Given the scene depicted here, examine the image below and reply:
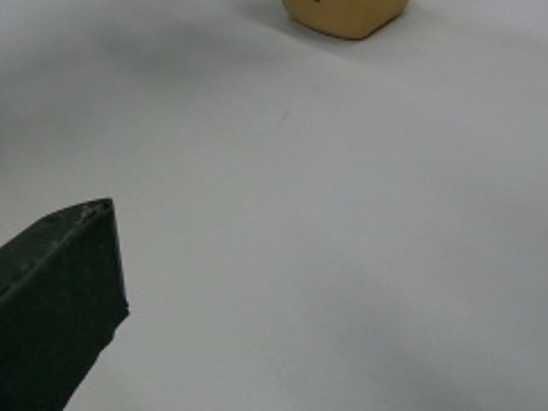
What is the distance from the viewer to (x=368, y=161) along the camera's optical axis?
0.721 feet

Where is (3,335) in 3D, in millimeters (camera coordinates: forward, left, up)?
(63, 32, -16)

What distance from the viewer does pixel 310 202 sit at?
0.689 ft

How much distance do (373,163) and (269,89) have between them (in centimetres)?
8.5

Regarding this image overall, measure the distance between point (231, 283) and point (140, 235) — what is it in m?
0.051

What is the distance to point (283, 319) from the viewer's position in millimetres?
176

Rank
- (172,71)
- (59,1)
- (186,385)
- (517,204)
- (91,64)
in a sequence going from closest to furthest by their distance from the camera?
(186,385), (517,204), (172,71), (91,64), (59,1)

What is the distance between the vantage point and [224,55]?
30.4 cm

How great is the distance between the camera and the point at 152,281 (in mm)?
199

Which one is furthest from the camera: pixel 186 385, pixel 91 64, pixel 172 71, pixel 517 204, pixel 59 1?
pixel 59 1

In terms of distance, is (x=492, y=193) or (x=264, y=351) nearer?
(x=264, y=351)

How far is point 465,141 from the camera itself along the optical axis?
216mm

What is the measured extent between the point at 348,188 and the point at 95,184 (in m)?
0.123

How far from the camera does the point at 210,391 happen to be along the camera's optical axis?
16.4 centimetres

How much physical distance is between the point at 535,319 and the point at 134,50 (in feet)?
0.937

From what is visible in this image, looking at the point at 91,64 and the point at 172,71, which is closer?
the point at 172,71

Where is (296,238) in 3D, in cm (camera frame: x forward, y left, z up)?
(19.9, -1.0, -1.3)

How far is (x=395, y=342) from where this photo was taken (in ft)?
0.529

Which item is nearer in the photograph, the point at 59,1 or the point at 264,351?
the point at 264,351

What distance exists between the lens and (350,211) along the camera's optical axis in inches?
7.98

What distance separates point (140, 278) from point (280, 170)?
0.250ft

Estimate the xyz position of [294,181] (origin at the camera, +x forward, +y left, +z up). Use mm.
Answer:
(220, -10, 11)

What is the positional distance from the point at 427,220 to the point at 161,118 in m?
0.156
